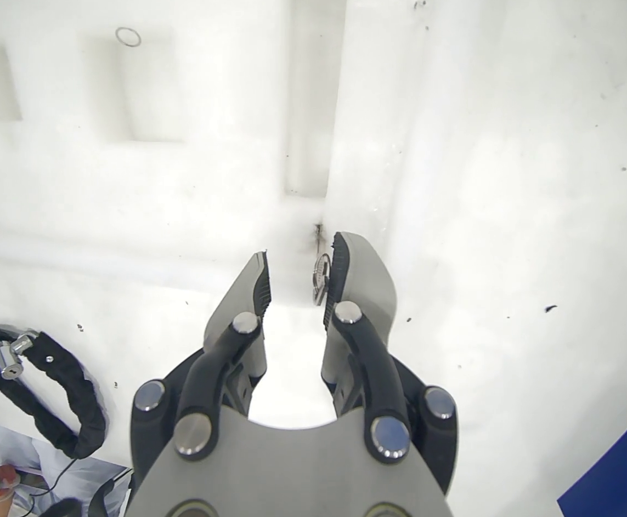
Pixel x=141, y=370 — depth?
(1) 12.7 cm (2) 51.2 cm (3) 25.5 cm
3
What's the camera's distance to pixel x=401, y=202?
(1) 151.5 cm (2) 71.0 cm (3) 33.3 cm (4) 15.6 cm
4
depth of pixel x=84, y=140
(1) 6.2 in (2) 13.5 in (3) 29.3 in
1
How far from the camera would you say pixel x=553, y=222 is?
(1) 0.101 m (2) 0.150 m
2
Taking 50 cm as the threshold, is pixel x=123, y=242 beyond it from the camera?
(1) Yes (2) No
2
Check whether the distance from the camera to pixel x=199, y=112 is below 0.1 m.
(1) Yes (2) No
2
